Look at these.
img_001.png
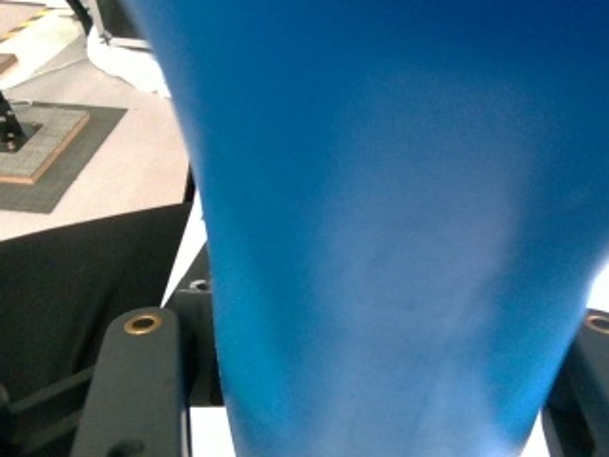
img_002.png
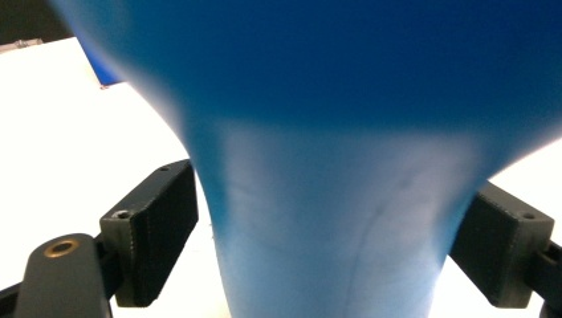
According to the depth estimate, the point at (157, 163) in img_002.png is 22.1 centimetres from the camera.
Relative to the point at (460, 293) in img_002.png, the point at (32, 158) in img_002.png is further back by 9.9 centimetres.
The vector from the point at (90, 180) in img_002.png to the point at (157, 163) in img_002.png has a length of 4.8 centimetres.
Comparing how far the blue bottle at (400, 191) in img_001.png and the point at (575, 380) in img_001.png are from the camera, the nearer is the blue bottle at (400, 191) in img_001.png.
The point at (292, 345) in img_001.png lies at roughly 6.1 centimetres from the camera.
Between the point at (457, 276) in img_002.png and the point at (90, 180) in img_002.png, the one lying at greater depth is the point at (90, 180) in img_002.png.
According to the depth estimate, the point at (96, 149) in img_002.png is 24.1 centimetres from the camera.
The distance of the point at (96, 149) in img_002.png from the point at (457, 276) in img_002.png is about 27.0 centimetres.
